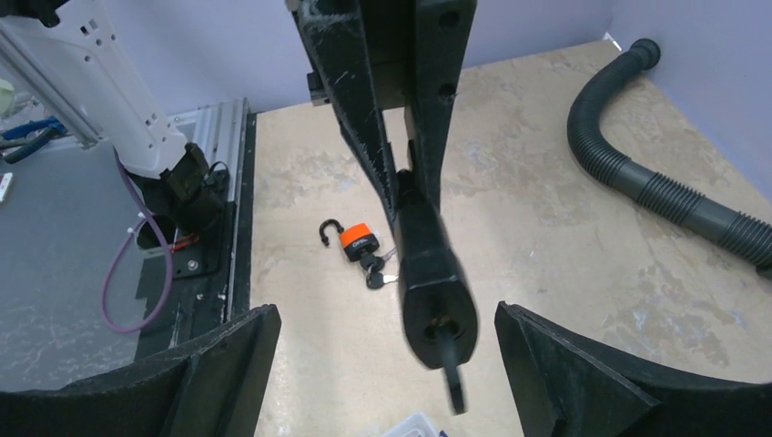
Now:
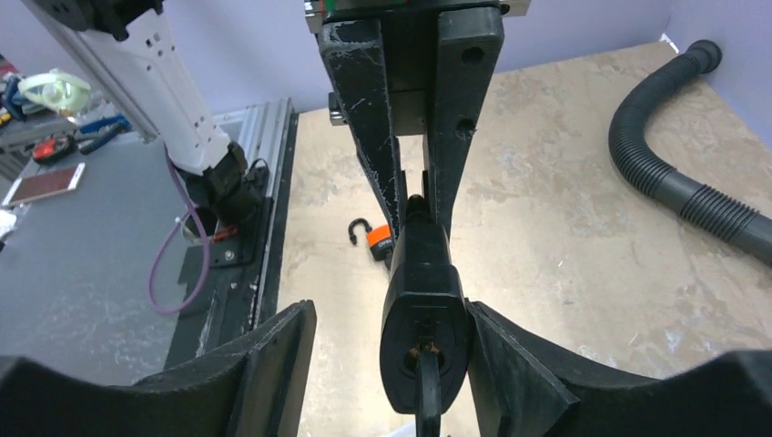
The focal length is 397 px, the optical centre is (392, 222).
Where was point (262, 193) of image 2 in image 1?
[223, 198]
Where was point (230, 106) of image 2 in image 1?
[181, 108]
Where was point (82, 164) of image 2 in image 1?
[9, 174]
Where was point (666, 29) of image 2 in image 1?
[609, 28]
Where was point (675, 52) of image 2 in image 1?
[619, 50]
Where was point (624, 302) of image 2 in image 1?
[594, 286]
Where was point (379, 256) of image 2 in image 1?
[353, 256]
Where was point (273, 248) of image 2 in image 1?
[240, 255]
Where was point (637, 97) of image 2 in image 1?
[590, 92]
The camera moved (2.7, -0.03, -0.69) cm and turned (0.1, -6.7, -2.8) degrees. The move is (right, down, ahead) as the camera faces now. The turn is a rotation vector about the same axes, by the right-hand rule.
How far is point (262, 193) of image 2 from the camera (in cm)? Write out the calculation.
Match in image 1: (223, 198)
Lens distortion: small
Without the rotation = (223, 198) rotated by (-0.1, 6.7, 2.8) degrees = (277, 193)
Parallax in x = 277 - 262 = 15 px
Pixels from centre = 277 - 392 = -115 px
Depth = (focal length * move right - pixels from centre * move ahead) / parallax = (397 * 2.7 - (-115) * (-0.69)) / 15 = (1071.9 - 79.35) / 15 = 992.55 / 15 = 66.2 cm
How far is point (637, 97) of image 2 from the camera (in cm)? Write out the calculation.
Match in image 1: (590, 92)
Lens distortion: small
Without the rotation = (590, 92) rotated by (-0.1, 6.7, 2.8) degrees = (658, 95)
Parallax in x = 658 - 637 = 21 px
Pixels from centre = 658 - 392 = 266 px
Depth = (focal length * move right - pixels from centre * move ahead) / parallax = (397 * 2.7 - 266 * (-0.69)) / 21 = (1071.9 - (-183.54)) / 21 = 1255.44 / 21 = 59.8 cm
